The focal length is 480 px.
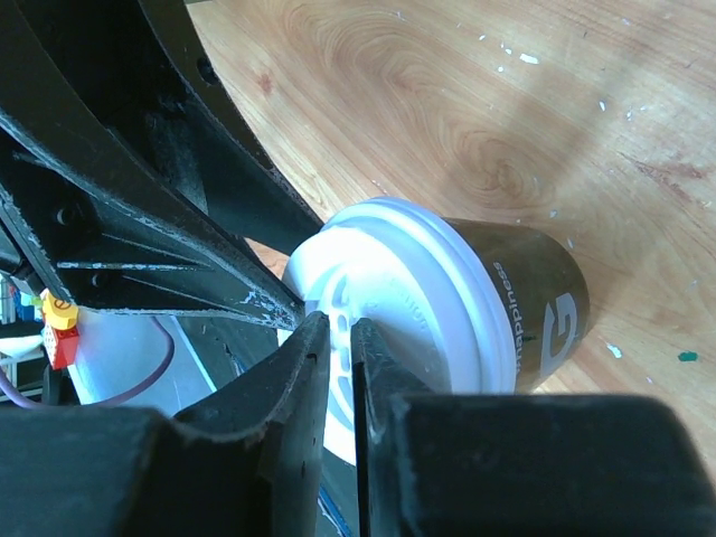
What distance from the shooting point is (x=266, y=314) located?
0.163 meters

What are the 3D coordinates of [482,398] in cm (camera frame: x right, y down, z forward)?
(0.9, 0.9, 3.5)

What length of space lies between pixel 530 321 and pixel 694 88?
0.329ft

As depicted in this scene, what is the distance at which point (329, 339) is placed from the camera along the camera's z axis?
0.150 meters

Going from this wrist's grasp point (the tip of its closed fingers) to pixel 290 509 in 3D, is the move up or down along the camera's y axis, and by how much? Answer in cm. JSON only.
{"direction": "down", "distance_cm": 2.5}

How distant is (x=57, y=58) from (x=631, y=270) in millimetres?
205

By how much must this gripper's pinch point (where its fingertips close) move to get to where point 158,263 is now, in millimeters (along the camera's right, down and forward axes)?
(-58, -19, 2)

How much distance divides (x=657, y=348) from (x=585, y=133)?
0.286ft

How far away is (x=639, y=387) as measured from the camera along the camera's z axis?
0.186m

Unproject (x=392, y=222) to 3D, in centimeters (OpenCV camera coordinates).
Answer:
(1.0, -1.3, 13.6)

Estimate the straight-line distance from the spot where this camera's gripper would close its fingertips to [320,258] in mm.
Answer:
21

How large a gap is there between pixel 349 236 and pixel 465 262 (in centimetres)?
3.5

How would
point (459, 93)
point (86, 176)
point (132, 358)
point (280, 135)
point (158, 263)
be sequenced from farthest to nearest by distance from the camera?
point (132, 358) → point (280, 135) → point (459, 93) → point (158, 263) → point (86, 176)

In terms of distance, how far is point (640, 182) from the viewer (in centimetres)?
17.7

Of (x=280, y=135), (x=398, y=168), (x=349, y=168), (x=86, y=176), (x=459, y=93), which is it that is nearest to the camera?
(x=86, y=176)

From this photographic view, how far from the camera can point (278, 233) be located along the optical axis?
0.183 m

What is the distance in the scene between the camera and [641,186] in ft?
0.579

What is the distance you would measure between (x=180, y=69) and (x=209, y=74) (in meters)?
0.013

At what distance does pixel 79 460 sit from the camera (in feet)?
0.105

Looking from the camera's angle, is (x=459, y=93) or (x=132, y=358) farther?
(x=132, y=358)

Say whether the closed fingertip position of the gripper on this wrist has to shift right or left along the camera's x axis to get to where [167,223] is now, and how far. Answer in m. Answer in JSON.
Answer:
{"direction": "left", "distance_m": 0.048}

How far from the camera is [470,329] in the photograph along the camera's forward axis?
4.91 inches

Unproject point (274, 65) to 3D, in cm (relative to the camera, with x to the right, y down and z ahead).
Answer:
(-5.7, -13.9, 32.7)

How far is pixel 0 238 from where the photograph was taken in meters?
0.150

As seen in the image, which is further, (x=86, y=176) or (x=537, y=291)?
(x=537, y=291)

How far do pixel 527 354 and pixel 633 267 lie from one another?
72mm

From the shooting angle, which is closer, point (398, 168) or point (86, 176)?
point (86, 176)
